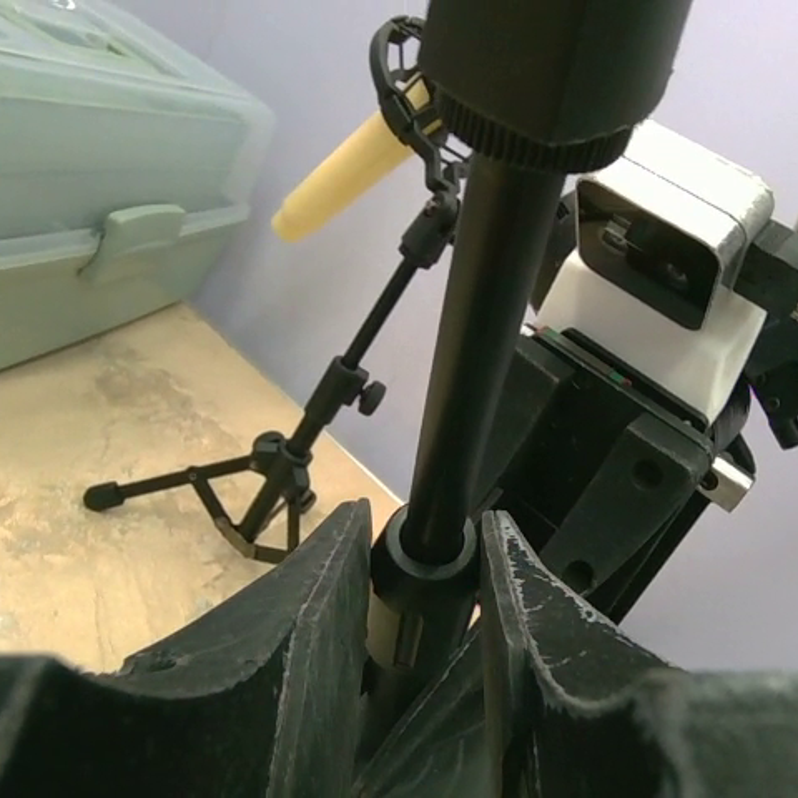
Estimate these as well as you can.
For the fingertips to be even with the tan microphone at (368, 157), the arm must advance 32.6 centimetres.
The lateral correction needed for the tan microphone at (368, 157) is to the left.
